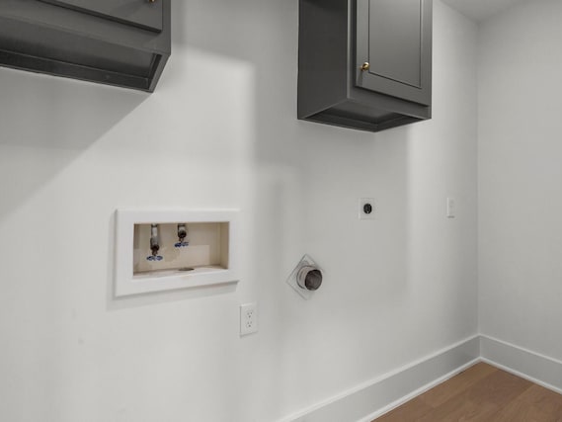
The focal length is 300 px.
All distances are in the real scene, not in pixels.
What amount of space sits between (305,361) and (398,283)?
667 millimetres

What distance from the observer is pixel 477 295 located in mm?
2095

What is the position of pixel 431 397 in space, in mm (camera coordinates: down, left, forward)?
(1004, -806, 1645)

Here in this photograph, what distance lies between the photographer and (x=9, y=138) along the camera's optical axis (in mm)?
777

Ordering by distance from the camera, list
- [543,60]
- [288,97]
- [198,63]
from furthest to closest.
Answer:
[543,60], [288,97], [198,63]

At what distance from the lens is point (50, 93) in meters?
0.82

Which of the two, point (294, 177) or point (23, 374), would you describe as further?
point (294, 177)

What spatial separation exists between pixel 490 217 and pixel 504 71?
94 cm

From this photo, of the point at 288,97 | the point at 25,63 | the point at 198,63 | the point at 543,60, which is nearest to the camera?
the point at 25,63

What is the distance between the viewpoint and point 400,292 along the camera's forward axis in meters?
1.63

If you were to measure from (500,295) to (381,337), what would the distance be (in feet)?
3.32

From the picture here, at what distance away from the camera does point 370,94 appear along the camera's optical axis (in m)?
1.08

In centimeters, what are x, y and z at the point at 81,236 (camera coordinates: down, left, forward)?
(7, 57, 86)

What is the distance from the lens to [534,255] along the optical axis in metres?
1.84

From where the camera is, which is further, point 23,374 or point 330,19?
point 330,19

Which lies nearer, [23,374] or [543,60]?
[23,374]

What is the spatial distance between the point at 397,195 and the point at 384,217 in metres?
0.16

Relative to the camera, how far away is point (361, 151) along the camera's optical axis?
58.3 inches

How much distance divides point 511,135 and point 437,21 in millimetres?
847

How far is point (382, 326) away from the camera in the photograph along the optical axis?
1552 millimetres

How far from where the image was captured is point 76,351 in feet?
2.80

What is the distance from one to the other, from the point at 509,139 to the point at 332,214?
1421 millimetres

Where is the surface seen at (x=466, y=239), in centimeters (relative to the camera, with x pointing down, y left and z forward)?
(19, -122, 202)
